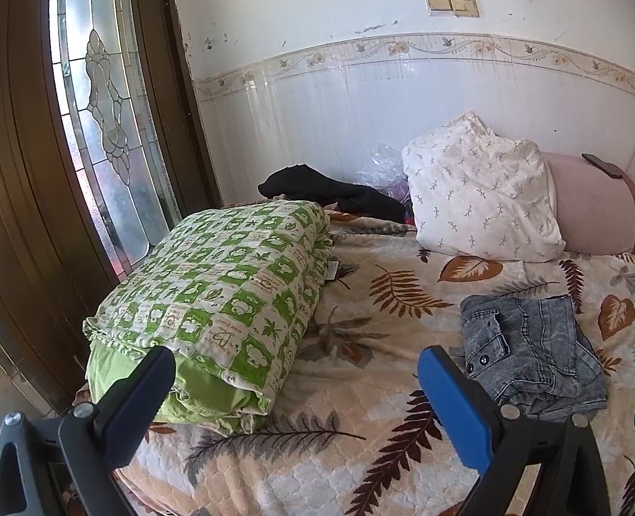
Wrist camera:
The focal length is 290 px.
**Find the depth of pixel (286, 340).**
32.1 cm

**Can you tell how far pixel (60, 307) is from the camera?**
57.6 cm

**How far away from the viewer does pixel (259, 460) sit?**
27.6 cm

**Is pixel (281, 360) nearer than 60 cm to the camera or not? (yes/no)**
yes

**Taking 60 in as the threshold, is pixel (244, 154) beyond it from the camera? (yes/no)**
no

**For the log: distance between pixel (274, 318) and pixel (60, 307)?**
72.3 cm

